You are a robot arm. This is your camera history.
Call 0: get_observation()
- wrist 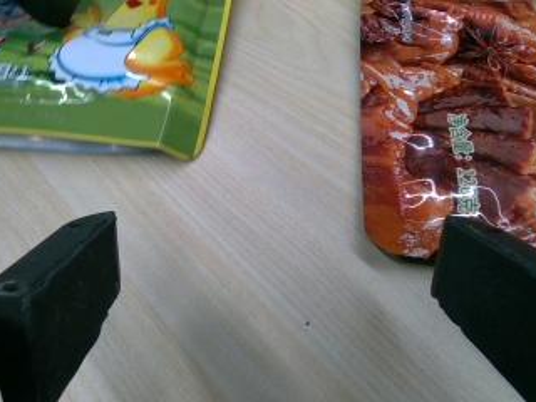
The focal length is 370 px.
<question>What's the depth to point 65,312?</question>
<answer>61 millimetres</answer>
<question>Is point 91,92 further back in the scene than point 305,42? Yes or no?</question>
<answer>no</answer>
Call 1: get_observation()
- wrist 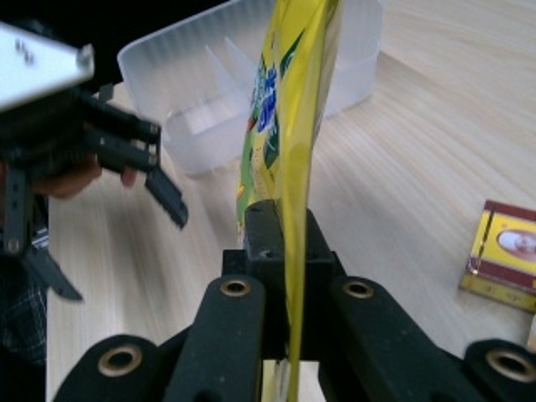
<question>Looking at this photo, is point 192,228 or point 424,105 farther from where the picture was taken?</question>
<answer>point 424,105</answer>
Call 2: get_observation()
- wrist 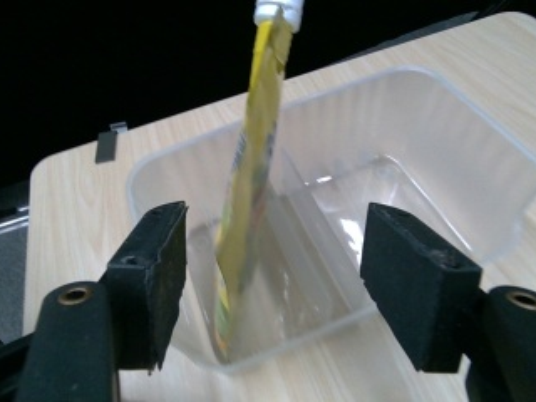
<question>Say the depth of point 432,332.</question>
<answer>75 millimetres</answer>
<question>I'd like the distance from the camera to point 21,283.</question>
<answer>1025 millimetres</answer>
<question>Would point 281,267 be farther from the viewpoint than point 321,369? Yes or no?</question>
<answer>yes</answer>
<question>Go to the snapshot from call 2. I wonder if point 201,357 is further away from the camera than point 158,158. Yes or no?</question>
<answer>no</answer>
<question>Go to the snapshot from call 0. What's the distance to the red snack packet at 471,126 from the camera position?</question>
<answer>149 millimetres</answer>
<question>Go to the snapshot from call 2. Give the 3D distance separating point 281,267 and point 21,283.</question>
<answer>1062 millimetres</answer>
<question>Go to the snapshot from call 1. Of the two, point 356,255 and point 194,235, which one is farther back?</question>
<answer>point 194,235</answer>
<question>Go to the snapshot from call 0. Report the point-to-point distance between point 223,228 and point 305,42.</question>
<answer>111 millimetres</answer>
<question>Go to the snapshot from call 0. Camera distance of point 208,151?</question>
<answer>153 millimetres</answer>
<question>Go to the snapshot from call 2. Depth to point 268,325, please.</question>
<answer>272 millimetres</answer>
